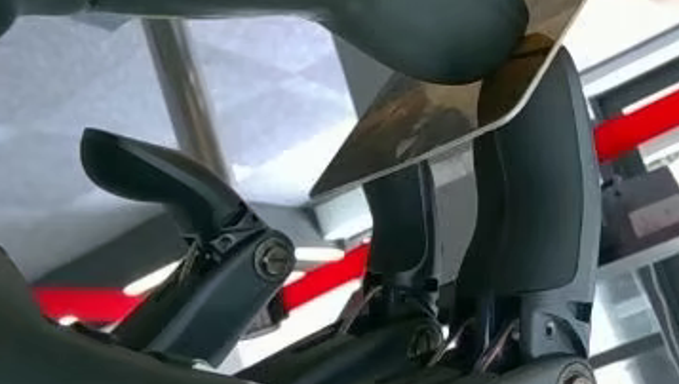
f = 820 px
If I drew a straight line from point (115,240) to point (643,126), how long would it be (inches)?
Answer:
About 107.2 inches, straight-line.
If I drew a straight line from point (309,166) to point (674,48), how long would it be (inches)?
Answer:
About 66.3 inches, straight-line.
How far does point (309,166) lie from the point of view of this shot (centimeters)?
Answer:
Close to 348.4 centimeters.
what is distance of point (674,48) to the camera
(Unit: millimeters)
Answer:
Around 3467 millimeters.
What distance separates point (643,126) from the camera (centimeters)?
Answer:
That's 106.2 centimeters.
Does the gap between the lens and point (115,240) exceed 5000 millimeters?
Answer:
Nope.
